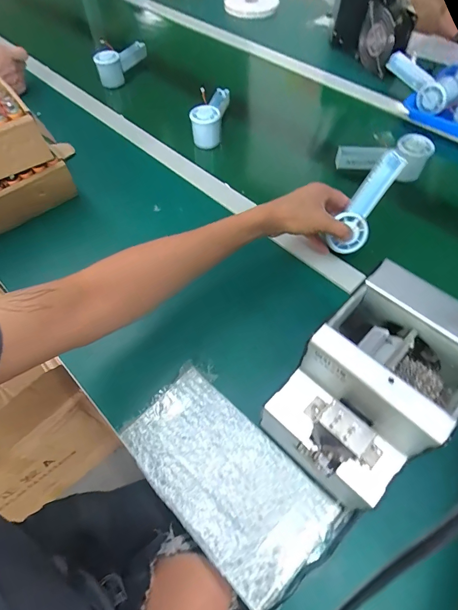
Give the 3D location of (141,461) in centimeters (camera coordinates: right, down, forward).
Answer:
(-9.8, 17.6, 39.6)

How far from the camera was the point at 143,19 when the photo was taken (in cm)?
158.1

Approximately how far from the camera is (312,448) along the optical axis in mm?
331

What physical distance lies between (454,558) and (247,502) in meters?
0.200

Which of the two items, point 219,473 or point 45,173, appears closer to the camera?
point 219,473

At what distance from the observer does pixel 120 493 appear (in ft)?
1.827

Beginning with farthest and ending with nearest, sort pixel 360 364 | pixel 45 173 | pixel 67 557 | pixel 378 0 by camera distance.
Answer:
pixel 378 0
pixel 45 173
pixel 67 557
pixel 360 364

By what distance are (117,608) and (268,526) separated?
0.810 ft

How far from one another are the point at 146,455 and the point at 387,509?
27.0 centimetres

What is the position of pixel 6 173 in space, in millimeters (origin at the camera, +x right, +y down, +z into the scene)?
(-331, -194, 519)

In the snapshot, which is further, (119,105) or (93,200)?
(119,105)

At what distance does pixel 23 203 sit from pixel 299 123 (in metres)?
1.745

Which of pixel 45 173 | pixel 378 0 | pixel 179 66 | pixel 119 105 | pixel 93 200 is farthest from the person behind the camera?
pixel 179 66

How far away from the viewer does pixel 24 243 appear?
2.031 feet

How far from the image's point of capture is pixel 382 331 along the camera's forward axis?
0.339 meters

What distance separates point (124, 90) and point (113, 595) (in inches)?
39.03

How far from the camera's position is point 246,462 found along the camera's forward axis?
0.391 m

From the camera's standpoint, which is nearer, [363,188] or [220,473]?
[220,473]

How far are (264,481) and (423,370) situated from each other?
0.199 metres

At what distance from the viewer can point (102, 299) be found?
35.7 centimetres

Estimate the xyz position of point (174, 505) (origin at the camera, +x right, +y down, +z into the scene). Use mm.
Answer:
(-56, 208, 367)

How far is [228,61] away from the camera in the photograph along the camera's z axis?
4.005 ft

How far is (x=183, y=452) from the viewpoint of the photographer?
0.396m
